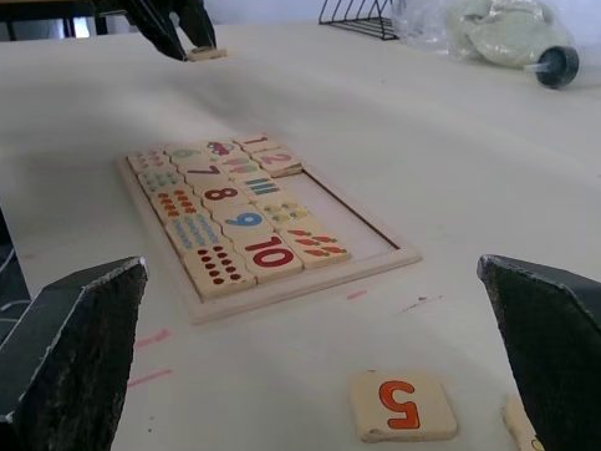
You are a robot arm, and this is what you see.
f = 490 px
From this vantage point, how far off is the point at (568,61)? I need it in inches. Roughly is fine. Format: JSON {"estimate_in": 21}
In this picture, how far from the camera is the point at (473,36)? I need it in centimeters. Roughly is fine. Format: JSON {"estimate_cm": 66}
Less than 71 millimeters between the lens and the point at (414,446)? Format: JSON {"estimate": false}
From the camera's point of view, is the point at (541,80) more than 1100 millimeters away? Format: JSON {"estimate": false}
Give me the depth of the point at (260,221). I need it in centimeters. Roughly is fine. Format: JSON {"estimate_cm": 28}
